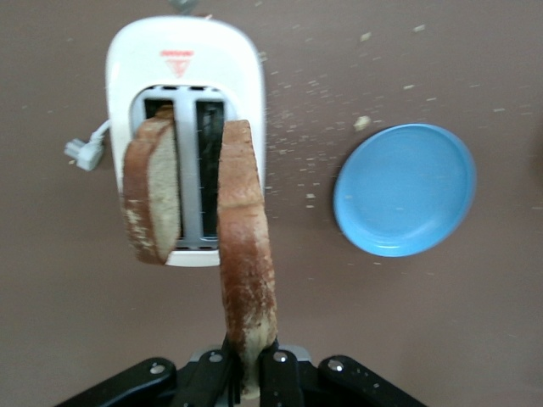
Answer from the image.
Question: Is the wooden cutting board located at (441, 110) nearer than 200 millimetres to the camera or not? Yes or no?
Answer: No wooden cutting board in view

